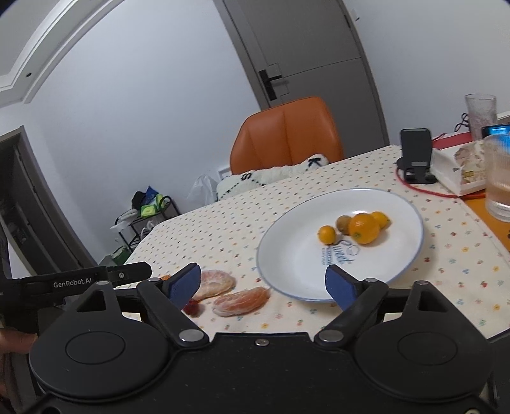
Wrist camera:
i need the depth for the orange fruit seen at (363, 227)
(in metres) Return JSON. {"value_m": 0.265}
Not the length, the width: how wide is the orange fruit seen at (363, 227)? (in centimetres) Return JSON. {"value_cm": 3.6}
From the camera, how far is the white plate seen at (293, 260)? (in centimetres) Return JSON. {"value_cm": 30.8}
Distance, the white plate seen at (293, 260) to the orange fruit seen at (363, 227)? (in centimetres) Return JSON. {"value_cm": 10.2}
